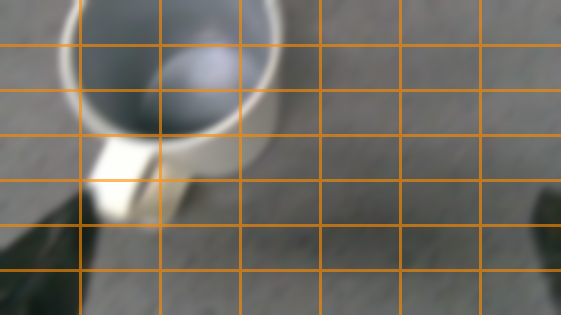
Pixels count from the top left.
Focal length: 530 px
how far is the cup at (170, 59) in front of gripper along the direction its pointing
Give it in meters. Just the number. 0.188
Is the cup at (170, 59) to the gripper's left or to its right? left
